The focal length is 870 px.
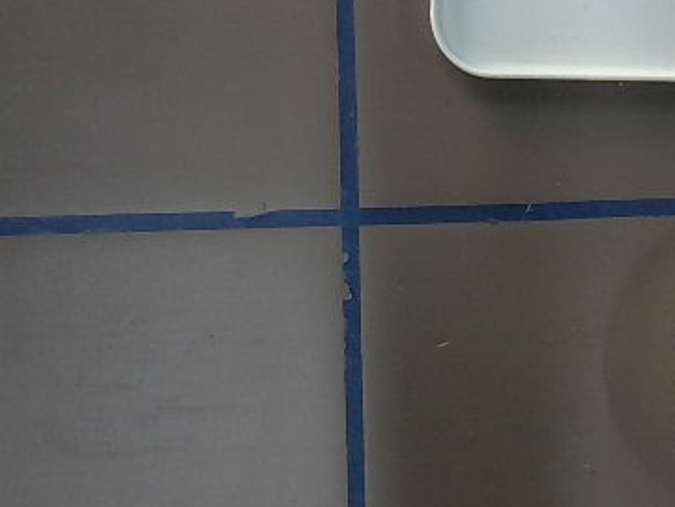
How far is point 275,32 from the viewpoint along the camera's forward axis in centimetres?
47.8

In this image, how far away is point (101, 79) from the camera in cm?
48.3

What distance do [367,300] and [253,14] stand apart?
17.0 cm

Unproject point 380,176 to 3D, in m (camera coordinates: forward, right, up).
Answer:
(0.482, 0.024, 0.043)

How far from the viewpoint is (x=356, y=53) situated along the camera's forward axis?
477mm

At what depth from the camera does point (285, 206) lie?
0.485 m

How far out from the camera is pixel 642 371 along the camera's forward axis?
485mm

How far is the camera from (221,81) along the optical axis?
48.1 centimetres

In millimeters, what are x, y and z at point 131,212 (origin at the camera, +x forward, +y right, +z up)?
(488, -113, 23)

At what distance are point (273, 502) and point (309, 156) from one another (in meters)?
0.196

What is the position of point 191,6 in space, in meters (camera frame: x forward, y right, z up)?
(0.478, -0.079, 0.135)

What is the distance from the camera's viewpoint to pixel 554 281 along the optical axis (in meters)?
0.483

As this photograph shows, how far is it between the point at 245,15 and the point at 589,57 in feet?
0.628

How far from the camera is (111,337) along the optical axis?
49.3cm

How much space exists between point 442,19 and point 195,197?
0.168m

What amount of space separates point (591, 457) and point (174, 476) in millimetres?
236

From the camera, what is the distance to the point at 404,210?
0.483 metres

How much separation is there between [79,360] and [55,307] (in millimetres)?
32
